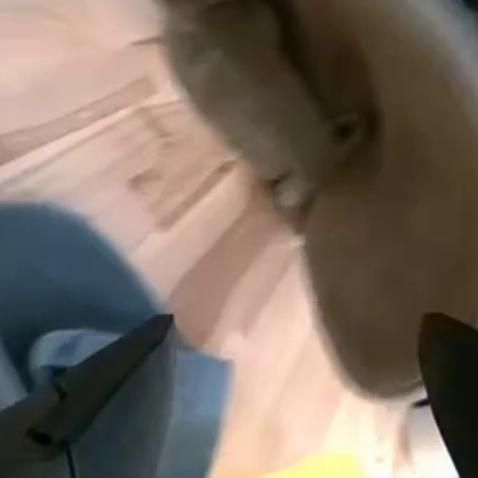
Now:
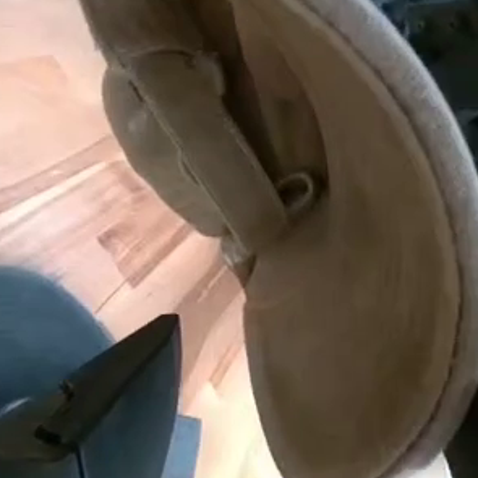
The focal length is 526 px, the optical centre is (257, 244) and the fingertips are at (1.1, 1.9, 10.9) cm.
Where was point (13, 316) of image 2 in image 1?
[49, 251]
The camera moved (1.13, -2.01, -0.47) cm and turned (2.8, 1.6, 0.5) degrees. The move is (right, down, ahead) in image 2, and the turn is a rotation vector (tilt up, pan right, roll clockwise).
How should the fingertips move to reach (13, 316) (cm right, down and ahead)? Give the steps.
Same point in image 1: (49, 251)
Lens distortion: small
With the camera's turn undone = (49, 251) rotated by (-2.8, -1.6, -0.5) degrees = (32, 279)
Parallax in y = 279 - 316 = -37 px
Pixels from centre = 279 - 244 = 35 px
Depth = (focal length · move down - pixels from centre · move ahead) / parallax = (526 · (-2.01) - 35 · (-0.47)) / (-37) = (-1057.26 - (-16.45)) / (-37) = -1040.81 / (-37) = 28.1 cm
Right of the camera = (x - centre x) · depth / focal length = (13 - 257) · 28.1 / 526 = -13.0 cm
Down from the camera = (y - centre y) · depth / focal length = (316 - 244) · 28.1 / 526 = 3.8 cm
From the fingertips = (right, down, depth) - fingertips = (-13.0, 3.8, 28.1) - (1.1, 1.9, 10.9) = (-14.1, 1.9, 17.2) cm
Between the fingers? no
